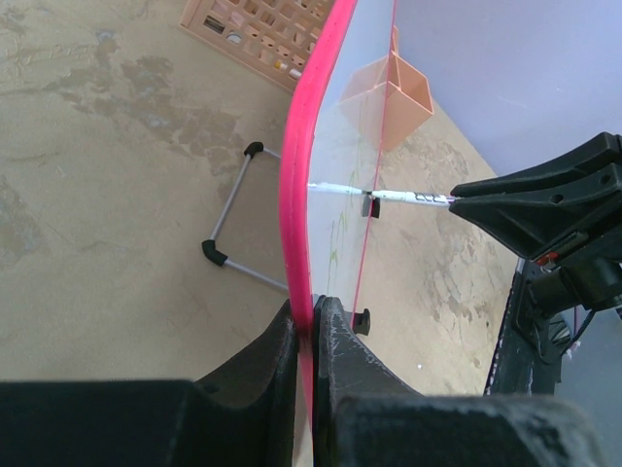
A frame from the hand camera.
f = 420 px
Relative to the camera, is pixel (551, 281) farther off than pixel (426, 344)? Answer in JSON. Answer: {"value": true}
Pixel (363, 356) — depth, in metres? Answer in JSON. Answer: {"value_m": 0.094}
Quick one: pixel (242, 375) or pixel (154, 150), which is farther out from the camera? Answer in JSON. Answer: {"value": "pixel (154, 150)"}
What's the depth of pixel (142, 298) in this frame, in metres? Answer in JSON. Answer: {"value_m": 0.317}
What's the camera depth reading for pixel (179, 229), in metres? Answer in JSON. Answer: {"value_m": 0.361}
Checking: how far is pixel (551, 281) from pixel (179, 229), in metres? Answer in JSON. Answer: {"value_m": 0.553}
